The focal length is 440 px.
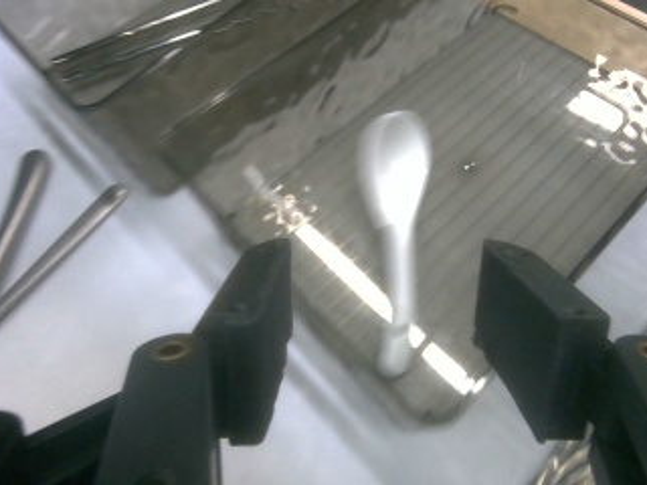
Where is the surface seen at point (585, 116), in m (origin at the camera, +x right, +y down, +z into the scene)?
(0.159, -0.077, 0.258)

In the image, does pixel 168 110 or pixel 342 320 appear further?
pixel 168 110

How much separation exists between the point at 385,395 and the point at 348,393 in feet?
0.06

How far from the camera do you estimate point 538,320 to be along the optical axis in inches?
2.90

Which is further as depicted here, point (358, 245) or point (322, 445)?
point (358, 245)

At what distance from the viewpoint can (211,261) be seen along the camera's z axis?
24.1 cm

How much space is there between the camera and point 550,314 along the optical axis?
70mm

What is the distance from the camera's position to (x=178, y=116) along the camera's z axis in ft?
0.93

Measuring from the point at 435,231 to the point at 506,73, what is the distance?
12.6 centimetres

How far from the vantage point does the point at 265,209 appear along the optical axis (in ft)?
0.82

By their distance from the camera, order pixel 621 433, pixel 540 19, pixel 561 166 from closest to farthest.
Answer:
1. pixel 621 433
2. pixel 561 166
3. pixel 540 19

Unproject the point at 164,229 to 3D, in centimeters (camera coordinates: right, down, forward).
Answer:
(-8.9, -0.7, 25.3)

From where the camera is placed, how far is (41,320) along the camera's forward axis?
0.774ft

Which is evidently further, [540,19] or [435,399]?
[540,19]

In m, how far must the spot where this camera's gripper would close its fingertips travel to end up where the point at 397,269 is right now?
0.10

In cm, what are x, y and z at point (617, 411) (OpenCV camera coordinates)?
(4.3, 2.5, 6.2)

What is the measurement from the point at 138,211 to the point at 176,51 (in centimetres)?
12.7

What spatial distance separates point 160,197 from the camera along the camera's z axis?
26.2cm

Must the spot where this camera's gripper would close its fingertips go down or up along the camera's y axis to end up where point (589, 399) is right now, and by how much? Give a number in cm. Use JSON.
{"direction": "down", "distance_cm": 1.9}

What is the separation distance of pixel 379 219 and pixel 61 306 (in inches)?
6.84

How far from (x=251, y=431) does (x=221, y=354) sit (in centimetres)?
1.5

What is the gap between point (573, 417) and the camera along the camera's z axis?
2.79 inches

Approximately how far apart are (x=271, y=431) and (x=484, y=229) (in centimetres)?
14.7

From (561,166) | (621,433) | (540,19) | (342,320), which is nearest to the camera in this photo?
(621,433)

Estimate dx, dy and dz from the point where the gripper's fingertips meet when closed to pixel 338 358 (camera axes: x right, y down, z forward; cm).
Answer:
(-0.7, 4.9, 10.0)

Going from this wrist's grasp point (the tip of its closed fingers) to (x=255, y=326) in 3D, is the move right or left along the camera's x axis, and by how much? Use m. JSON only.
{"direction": "left", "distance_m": 0.025}

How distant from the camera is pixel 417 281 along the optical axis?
8.80 inches
